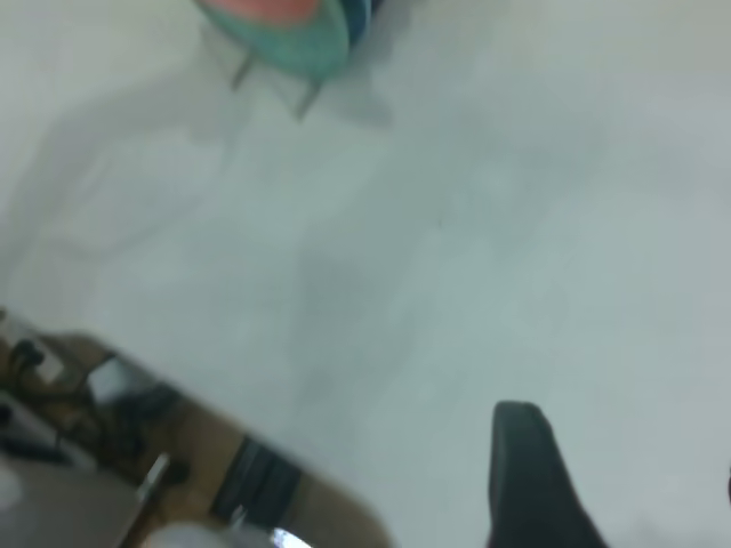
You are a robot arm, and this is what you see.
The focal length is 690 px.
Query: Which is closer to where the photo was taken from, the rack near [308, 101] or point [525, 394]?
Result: point [525, 394]
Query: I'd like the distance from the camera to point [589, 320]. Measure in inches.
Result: 21.5 in
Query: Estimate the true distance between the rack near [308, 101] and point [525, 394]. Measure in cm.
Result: 35.8 cm
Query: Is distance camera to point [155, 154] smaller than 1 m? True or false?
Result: true
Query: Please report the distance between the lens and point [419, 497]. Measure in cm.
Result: 53.3 cm
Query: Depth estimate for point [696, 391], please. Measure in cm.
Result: 50.7 cm
